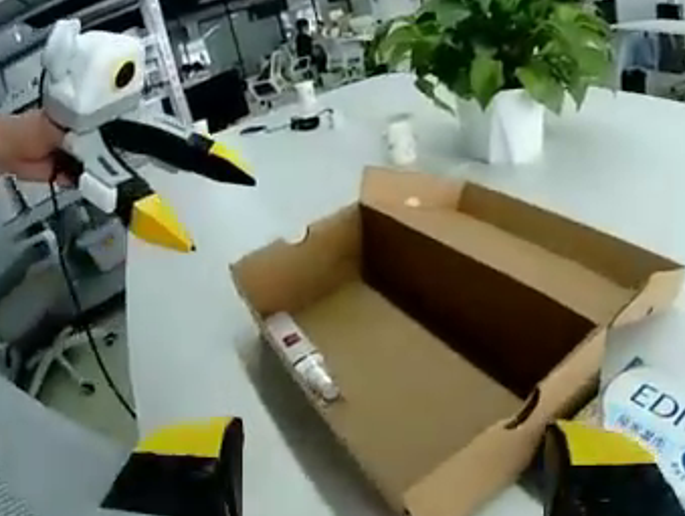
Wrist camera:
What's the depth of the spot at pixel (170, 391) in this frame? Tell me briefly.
39.6 centimetres from the camera.

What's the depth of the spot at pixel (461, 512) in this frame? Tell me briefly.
20.0 centimetres from the camera.

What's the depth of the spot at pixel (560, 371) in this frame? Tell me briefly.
19.9 centimetres from the camera.

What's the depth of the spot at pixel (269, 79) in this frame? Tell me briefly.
479.3 centimetres from the camera.

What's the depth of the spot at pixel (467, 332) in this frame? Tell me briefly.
34.3 centimetres from the camera.

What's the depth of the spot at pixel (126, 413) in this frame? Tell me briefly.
144.4 centimetres from the camera.

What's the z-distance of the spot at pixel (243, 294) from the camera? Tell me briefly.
Depth: 38.2 centimetres.

